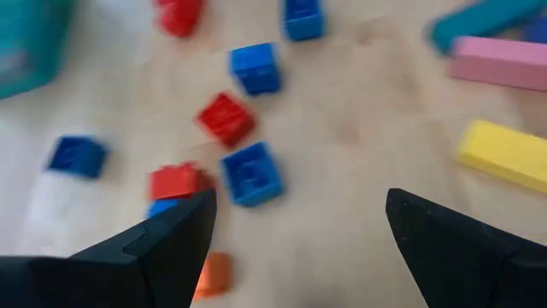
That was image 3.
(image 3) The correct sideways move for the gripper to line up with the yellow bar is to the right.
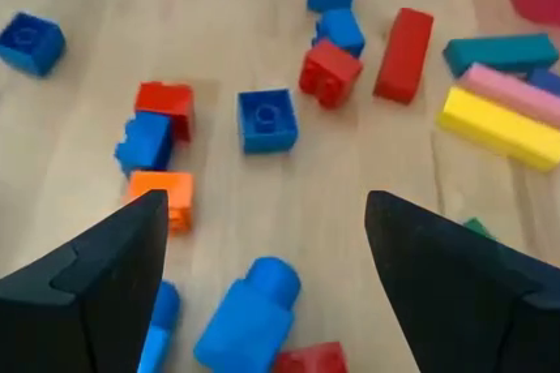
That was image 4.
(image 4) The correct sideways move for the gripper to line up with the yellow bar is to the right.
